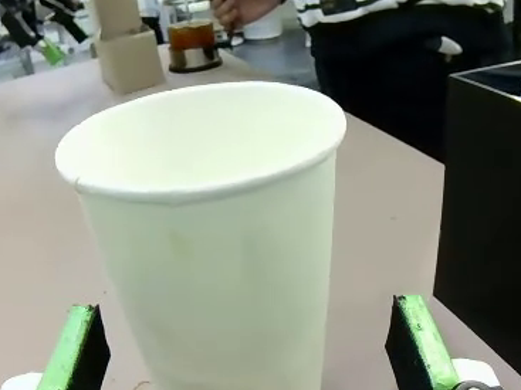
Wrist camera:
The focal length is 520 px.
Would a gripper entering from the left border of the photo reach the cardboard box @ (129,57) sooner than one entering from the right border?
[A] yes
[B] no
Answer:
A
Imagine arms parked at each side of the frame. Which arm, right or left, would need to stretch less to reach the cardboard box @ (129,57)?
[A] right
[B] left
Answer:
B
